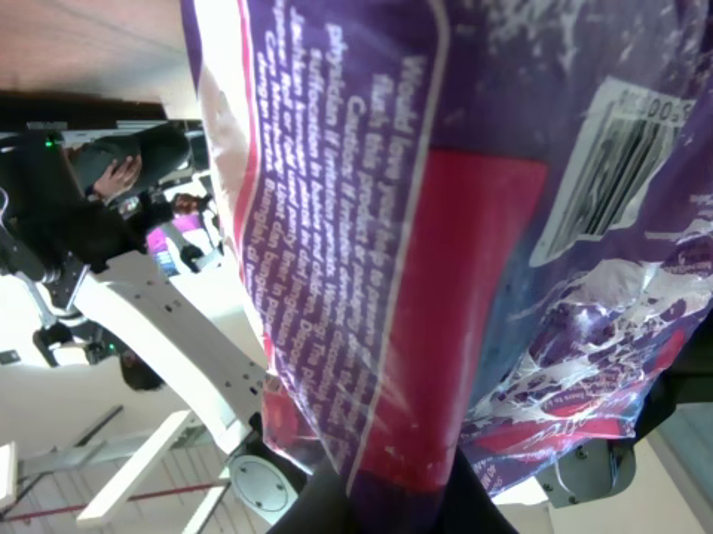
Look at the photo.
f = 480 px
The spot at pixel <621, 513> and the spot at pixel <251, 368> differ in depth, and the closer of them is the spot at pixel <251, 368>.
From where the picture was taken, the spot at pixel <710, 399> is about 0.25 m away.
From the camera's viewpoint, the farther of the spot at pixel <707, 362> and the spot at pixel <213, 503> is the spot at pixel <213, 503>.
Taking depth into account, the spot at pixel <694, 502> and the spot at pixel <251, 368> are 3.30 m apart.
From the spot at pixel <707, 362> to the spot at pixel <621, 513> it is 2.88 m.
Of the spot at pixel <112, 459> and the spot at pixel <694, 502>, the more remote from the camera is the spot at pixel <112, 459>.
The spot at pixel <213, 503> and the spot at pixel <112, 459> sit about 1.25 m from each other.
